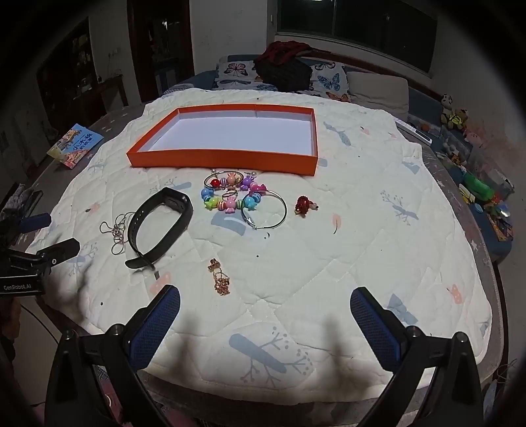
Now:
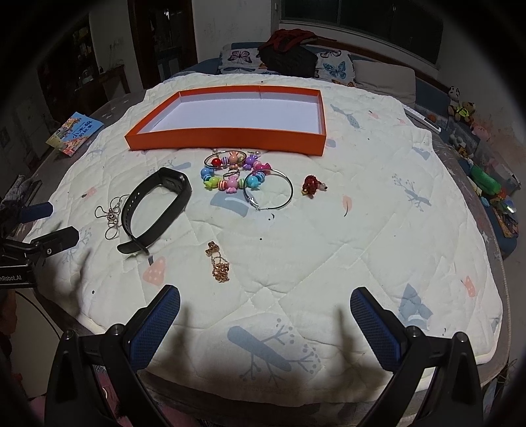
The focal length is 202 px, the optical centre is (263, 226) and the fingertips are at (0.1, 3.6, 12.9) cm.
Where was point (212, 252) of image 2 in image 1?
[214, 268]
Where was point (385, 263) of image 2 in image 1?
[372, 276]
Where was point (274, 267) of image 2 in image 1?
[270, 281]
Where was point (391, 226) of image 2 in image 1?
[378, 241]
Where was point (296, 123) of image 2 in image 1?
[289, 144]
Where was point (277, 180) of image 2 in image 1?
[272, 201]
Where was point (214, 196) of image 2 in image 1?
[214, 216]
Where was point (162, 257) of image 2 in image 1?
[167, 272]
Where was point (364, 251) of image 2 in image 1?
[352, 266]
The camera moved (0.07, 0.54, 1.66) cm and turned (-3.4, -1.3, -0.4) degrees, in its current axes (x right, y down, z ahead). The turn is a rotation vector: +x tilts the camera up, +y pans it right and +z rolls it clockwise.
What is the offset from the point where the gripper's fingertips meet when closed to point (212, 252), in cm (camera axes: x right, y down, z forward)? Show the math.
In image 1: (214, 268)
Lens distortion: small
Corrected for the turn = (214, 268) rotated by (3.4, 1.3, 0.4) degrees = (219, 255)
Disparity in x = 219 − 212 = 7 px, too small to triangulate
Depth ≈ 14.8 cm
Right of the camera = (x − centre x) × depth / focal length = (212 − 263) × 14.8 / 202 = -3.7 cm
Down from the camera = (y − centre y) × depth / focal length = (252 − 226) × 14.8 / 202 = 1.9 cm
From the fingertips = (right, down, depth) − fingertips = (-3.7, 1.9, 14.8) − (0.1, 3.6, 12.9) = (-3.8, -1.7, 1.9) cm
Would closing now pinch that exact spot? no
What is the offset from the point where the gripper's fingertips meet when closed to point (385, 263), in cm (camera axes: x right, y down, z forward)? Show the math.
In image 1: (372, 276)
Lens distortion: too large to triangulate
Depth ≈ 14.1 cm
Right of the camera ≈ 9.9 cm
Down from the camera ≈ 3.1 cm
From the fingertips = (right, down, depth) − fingertips = (9.9, 3.1, 14.1) − (0.1, 3.6, 12.9) = (9.8, -0.5, 1.2) cm
Would closing now pinch that exact spot? no
